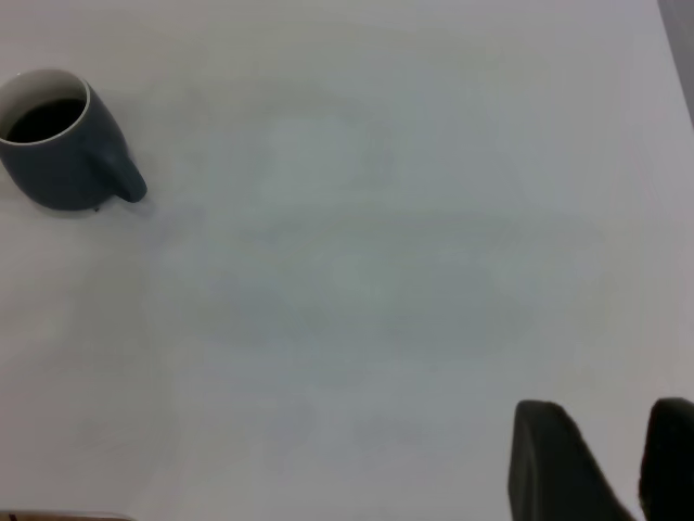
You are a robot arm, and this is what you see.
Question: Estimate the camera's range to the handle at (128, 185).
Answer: 52.6 centimetres, roughly.

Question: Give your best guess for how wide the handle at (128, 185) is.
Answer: That'd be about 2.3 centimetres.

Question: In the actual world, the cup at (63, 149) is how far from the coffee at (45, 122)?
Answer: Approximately 6.0 centimetres.

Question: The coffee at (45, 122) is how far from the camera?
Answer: Somewhere near 52.8 centimetres.

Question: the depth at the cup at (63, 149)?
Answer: I'd estimate 48.7 centimetres.

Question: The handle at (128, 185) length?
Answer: I make the handle at (128, 185) about 5.0 centimetres.

